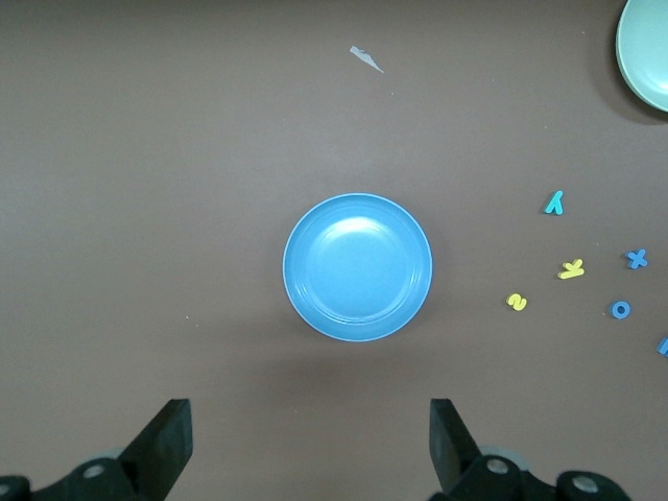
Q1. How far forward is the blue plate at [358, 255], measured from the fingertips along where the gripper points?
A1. 0.390 metres

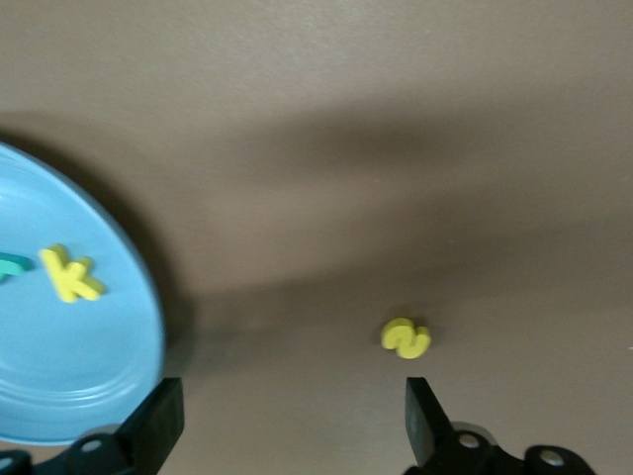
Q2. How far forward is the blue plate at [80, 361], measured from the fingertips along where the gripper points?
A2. 0.072 metres

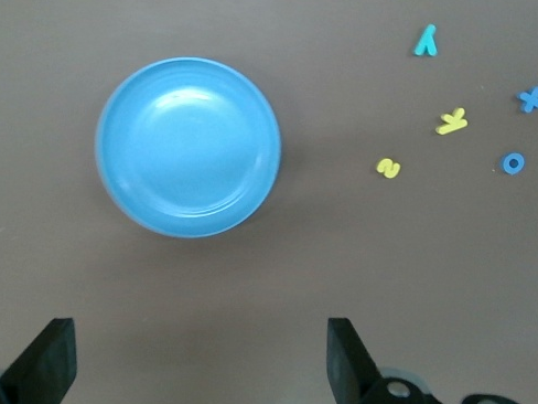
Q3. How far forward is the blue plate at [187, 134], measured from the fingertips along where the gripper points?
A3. 0.320 metres

